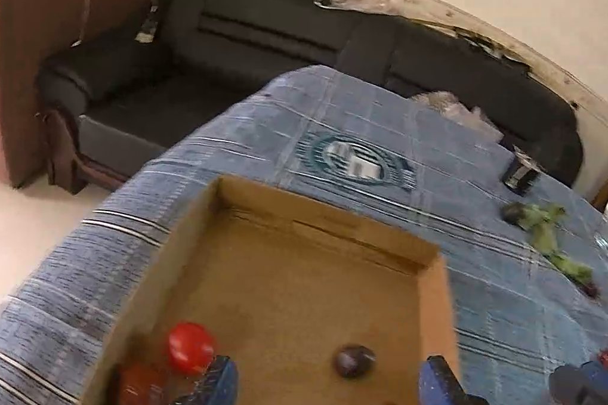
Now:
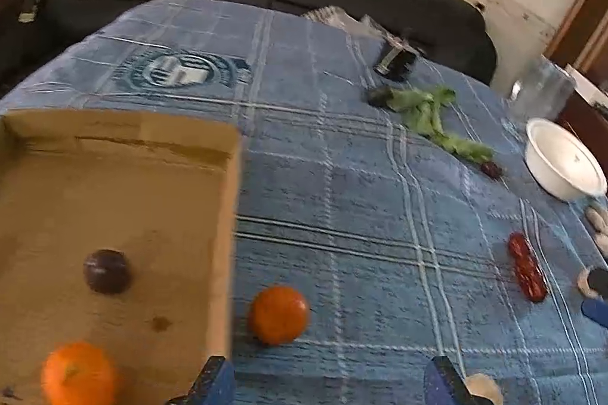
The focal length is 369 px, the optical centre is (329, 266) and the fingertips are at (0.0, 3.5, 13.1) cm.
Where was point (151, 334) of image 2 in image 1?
out of view
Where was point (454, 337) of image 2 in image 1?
out of view
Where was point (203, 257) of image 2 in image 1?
[412, 355]
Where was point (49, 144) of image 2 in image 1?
[258, 216]
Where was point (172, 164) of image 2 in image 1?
[377, 265]
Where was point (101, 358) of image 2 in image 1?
out of view
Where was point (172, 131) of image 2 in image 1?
[385, 238]
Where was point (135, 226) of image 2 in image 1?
[356, 319]
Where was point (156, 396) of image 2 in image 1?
out of view
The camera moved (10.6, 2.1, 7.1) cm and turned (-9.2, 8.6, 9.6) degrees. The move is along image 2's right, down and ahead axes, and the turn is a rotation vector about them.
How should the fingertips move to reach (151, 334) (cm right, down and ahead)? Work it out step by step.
In image 1: out of view, so can't triangulate
Estimated depth ≈ 17.2 cm
Right of the camera ≈ -9.2 cm
Down from the camera ≈ 3.5 cm
From the fingertips = (right, down, depth) − fingertips = (-9.2, 3.5, 17.2) − (0.0, 3.5, 13.1) = (-9.2, 0.0, 4.1) cm
Between the fingers? no
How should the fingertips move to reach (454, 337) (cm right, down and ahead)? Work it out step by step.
In image 1: out of view, so can't triangulate
Estimated depth ≈ 24.1 cm
Right of the camera ≈ 8.7 cm
Down from the camera ≈ 4.9 cm
From the fingertips = (right, down, depth) − fingertips = (8.7, 4.9, 24.1) − (0.0, 3.5, 13.1) = (8.7, 1.4, 11.0) cm
Between the fingers? no
